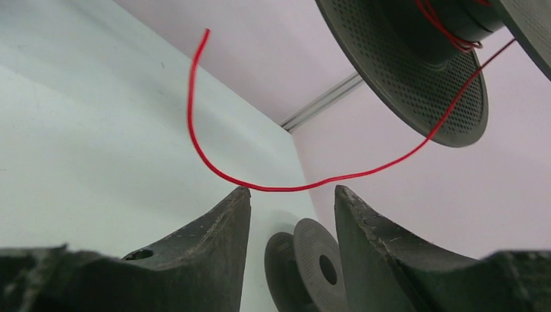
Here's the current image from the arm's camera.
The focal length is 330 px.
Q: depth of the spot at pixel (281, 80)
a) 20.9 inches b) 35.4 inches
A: b
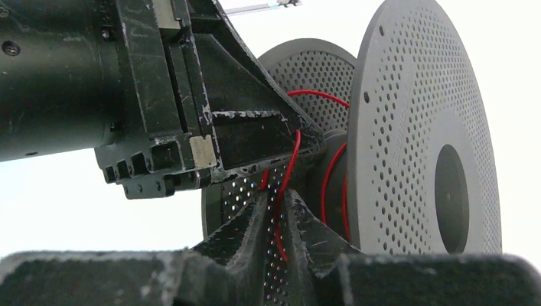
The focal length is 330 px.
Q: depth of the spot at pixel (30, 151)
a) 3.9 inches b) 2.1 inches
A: a
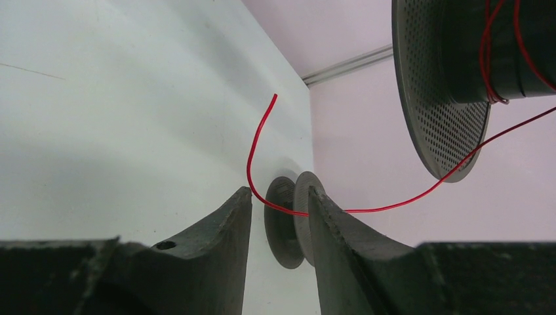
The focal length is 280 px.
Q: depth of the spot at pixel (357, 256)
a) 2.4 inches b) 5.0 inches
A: a
